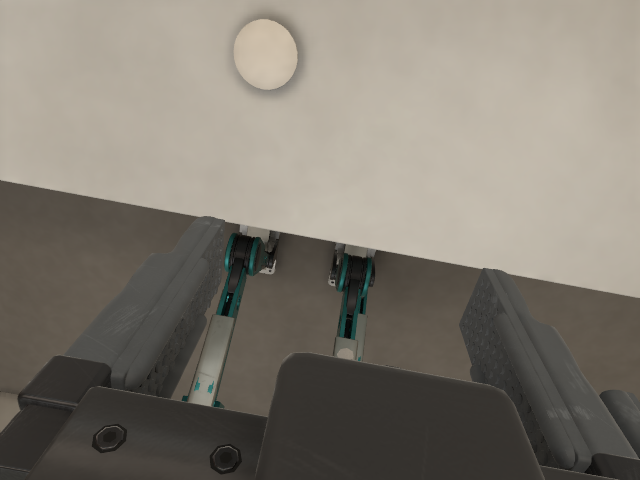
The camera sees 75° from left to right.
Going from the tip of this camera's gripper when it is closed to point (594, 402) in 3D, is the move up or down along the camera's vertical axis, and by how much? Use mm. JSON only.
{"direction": "down", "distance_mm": 26}

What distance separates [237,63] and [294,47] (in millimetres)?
39

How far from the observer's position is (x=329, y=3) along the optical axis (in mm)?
259

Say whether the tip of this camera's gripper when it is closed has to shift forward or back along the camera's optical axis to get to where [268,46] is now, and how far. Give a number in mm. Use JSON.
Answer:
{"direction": "forward", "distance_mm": 105}

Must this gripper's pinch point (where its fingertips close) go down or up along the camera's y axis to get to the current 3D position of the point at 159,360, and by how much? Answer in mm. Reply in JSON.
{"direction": "down", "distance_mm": 18}

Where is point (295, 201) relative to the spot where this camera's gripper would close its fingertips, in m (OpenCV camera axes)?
(-0.030, -0.043, 0.168)

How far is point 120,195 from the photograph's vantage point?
335mm

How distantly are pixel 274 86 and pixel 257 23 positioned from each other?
38mm

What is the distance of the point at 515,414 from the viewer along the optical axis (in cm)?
5.2

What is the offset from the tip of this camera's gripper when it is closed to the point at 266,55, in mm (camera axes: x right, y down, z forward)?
(-45, -131, 108)

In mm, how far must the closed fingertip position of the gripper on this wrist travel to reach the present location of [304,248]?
1059

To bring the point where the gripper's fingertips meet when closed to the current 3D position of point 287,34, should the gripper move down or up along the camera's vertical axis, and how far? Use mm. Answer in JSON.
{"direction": "up", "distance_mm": 143}

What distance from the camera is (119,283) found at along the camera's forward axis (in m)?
1.332

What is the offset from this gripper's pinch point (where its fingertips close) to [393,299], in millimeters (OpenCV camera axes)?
(217, 171, 1120)

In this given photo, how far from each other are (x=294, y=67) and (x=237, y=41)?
0.039m

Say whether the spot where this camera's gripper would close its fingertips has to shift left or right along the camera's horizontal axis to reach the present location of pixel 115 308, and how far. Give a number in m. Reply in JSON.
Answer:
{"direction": "left", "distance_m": 0.060}

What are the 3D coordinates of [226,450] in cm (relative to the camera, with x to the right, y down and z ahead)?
(-1.4, 3.2, 6.4)

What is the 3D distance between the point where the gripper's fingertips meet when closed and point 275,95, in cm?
17.8

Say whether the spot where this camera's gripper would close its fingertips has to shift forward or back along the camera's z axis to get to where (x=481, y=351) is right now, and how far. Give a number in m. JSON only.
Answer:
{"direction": "back", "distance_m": 0.019}

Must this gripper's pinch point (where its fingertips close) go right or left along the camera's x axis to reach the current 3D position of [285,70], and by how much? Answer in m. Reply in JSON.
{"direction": "left", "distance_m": 0.033}
